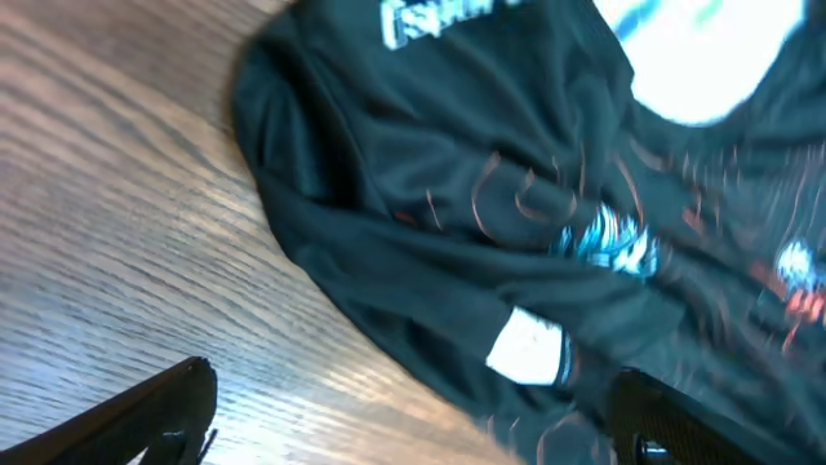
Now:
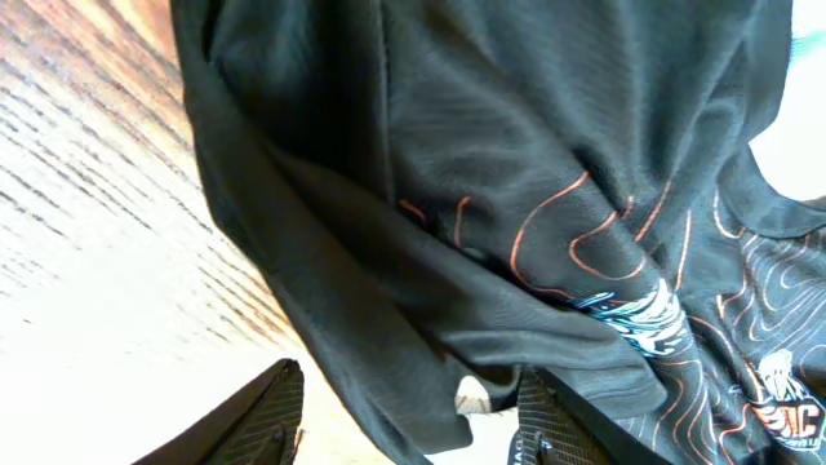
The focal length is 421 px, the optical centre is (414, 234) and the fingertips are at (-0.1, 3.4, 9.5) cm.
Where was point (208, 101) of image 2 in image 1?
[273, 193]
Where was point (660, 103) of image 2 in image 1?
[537, 98]
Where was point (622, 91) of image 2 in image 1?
[506, 100]
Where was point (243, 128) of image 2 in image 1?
[297, 202]
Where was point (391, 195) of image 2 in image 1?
[386, 212]
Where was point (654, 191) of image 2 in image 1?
[571, 152]
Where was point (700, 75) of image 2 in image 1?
[549, 74]
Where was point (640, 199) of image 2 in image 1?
[563, 161]
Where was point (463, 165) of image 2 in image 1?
[417, 178]
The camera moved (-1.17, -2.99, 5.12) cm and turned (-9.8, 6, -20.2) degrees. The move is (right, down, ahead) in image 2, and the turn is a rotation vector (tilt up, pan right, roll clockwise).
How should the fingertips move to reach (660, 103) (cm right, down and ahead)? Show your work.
Same point in image 1: (537, 98)
Lens distortion: small
With the camera's turn undone = (537, 98) rotated by (9.8, -6, 20.2) degrees = (550, 67)
Disparity in x = 550 - 660 = -110 px
Pixels from centre = 550 - 414 = 136 px
Depth = (focal length · move right - pixels from centre · move ahead) / disparity = (421 · (-1.17) - 136 · 5.12) / (-110) = (-492.57 - 696.32) / (-110) = -1188.89 / (-110) = 10.8 cm
Right of the camera = (x - centre x) · depth / focal length = (660 - 414) · 10.8 / 421 = 6.3 cm
Down from the camera = (y - centre y) · depth / focal length = (103 - 234) · 10.8 / 421 = -3.4 cm
From the fingertips = (right, down, depth) - fingertips = (6.3, -3.4, 10.8) - (-0.1, 3.4, 9.5) = (6.4, -6.8, 1.3) cm
Would closing now pinch that exact spot? no
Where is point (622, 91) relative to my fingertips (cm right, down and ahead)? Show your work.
Same point in image 1: (506, 100)
Lens distortion: small
With the camera's turn undone = (506, 100) rotated by (9.8, -6, 20.2) degrees = (521, 56)
Disparity in x = 521 - 622 = -101 px
Pixels from centre = 521 - 414 = 107 px
Depth = (focal length · move right - pixels from centre · move ahead) / disparity = (421 · (-1.17) - 107 · 5.12) / (-101) = (-492.57 - 547.84) / (-101) = -1040.41 / (-101) = 10.3 cm
Right of the camera = (x - centre x) · depth / focal length = (622 - 414) · 10.3 / 421 = 5.1 cm
Down from the camera = (y - centre y) · depth / focal length = (91 - 234) · 10.3 / 421 = -3.5 cm
From the fingertips = (right, down, depth) - fingertips = (5.1, -3.5, 10.3) - (-0.1, 3.4, 9.5) = (5.2, -6.9, 0.8) cm
Would closing now pinch that exact spot? no
